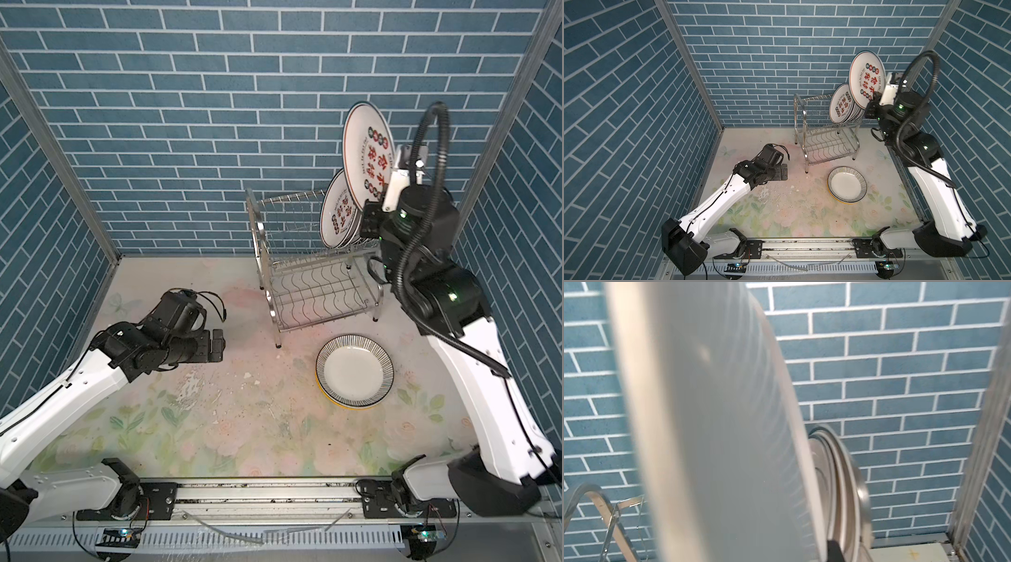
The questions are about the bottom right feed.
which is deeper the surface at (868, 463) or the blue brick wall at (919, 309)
Probably the surface at (868, 463).
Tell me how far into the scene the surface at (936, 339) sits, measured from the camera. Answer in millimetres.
The surface at (936, 339) sits about 477 mm away.
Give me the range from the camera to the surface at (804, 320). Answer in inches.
Roughly 18.1 in.
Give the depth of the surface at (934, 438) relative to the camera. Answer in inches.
It's 23.3 in away.
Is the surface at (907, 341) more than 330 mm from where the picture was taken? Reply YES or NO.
YES.
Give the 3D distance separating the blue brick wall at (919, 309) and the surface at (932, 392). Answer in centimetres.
Around 16.5 cm.
